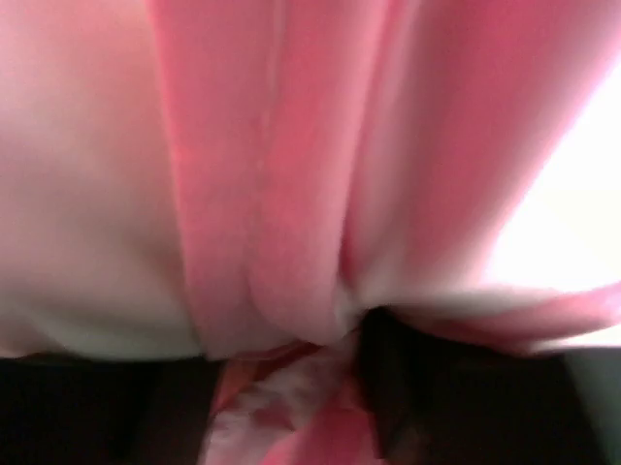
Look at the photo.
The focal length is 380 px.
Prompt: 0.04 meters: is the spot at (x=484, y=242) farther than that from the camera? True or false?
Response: True.

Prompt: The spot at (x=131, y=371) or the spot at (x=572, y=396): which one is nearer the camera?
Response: spot at (x=572, y=396)

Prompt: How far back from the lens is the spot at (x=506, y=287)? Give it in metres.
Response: 0.087

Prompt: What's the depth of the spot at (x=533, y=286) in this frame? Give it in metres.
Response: 0.088

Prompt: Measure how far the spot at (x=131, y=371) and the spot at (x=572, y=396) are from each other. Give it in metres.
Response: 0.064

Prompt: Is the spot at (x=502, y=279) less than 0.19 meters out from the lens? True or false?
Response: True.

